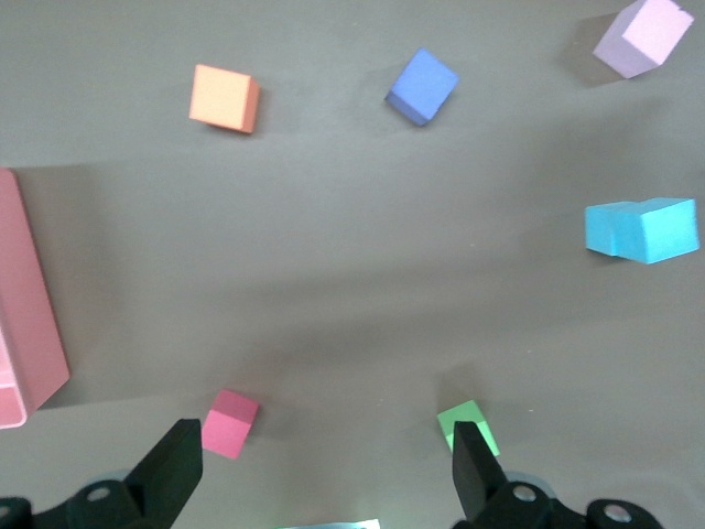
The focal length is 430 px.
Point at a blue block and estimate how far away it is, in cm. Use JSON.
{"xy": [426, 82], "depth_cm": 48.9}
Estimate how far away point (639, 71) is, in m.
0.527
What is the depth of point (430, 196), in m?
0.578
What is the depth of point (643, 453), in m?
0.679
